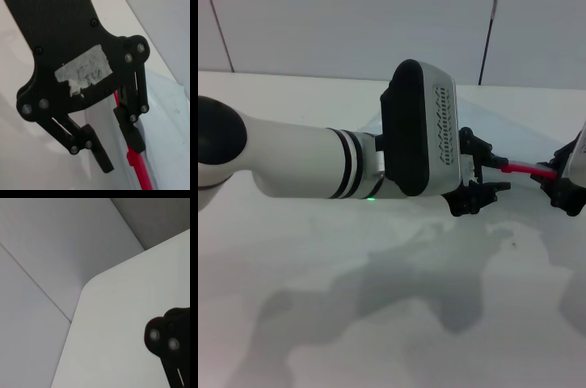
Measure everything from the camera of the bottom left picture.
- If I'm looking through this camera, how far away is the surface at (80, 317)?
- ~509 millimeters
- Can you tell how far the surface at (38, 271) is from the camera?
- ~485 millimeters
- camera to the surface at (18, 269) longer than camera to the surface at (168, 226)?
- no
- i need the depth for the surface at (147, 385)
- ~347 millimeters
- Tell me if the surface at (156, 307) is beyond 210 millimeters from the camera.
- yes
- Say the depth of the surface at (50, 319).
- ~486 millimeters
- Based on this photo, what's the distance between the surface at (50, 319) and the surface at (38, 271)?
- ~52 millimeters
